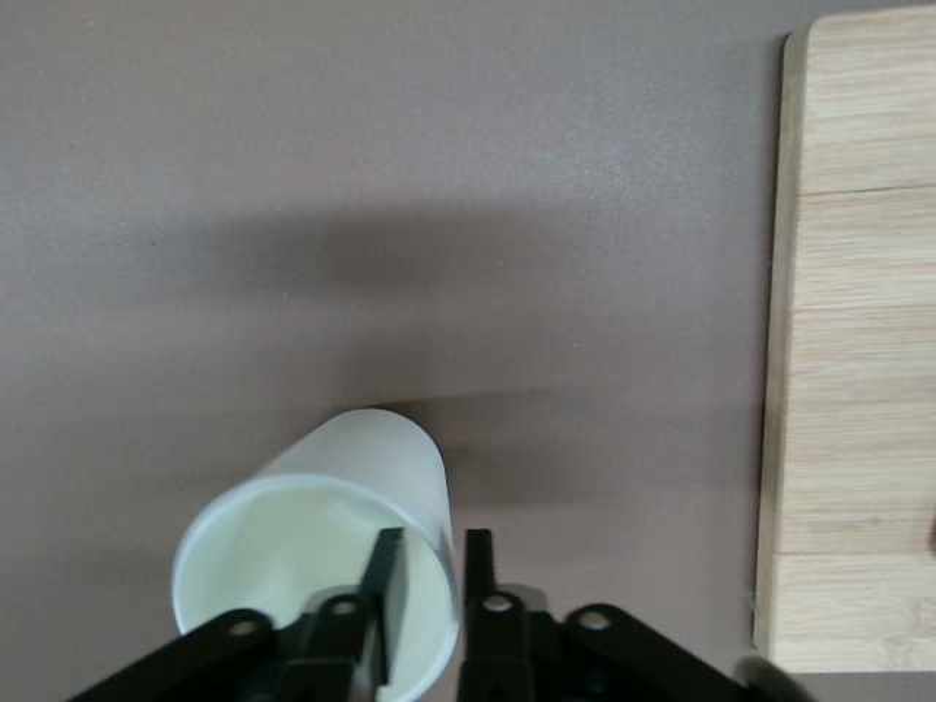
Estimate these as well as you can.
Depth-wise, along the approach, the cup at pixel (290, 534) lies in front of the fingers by 0.027 m.
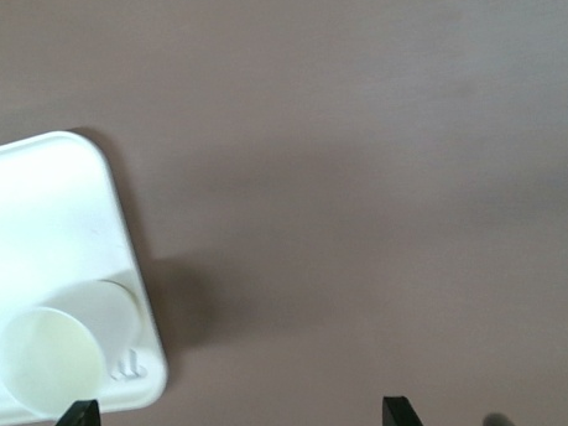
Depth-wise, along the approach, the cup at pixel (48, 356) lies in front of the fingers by 0.181 m.
